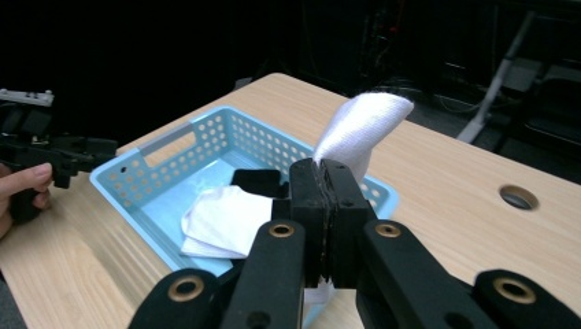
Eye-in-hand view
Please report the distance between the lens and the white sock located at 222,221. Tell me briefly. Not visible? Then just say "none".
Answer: Estimated at 14 inches.
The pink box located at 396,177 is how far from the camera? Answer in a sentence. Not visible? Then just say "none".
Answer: none
